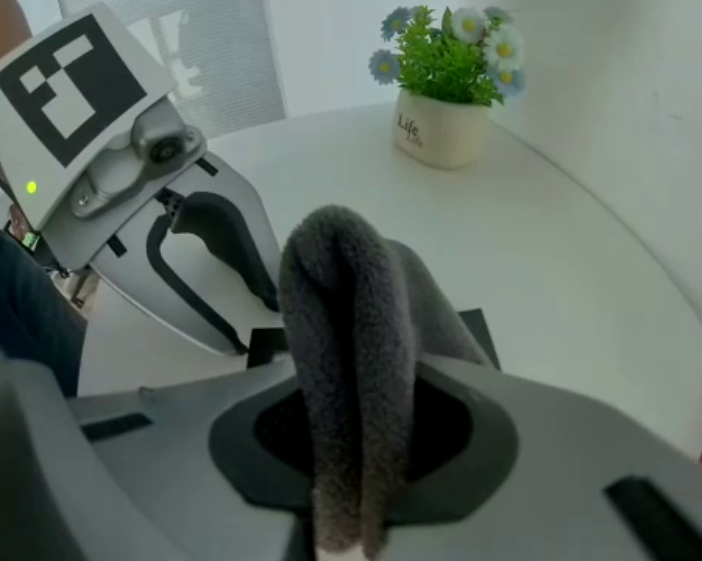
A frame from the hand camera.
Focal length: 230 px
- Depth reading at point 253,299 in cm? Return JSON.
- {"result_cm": 18.0}
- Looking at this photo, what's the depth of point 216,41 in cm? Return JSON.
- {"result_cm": 70.8}
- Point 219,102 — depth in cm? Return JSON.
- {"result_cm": 98.1}
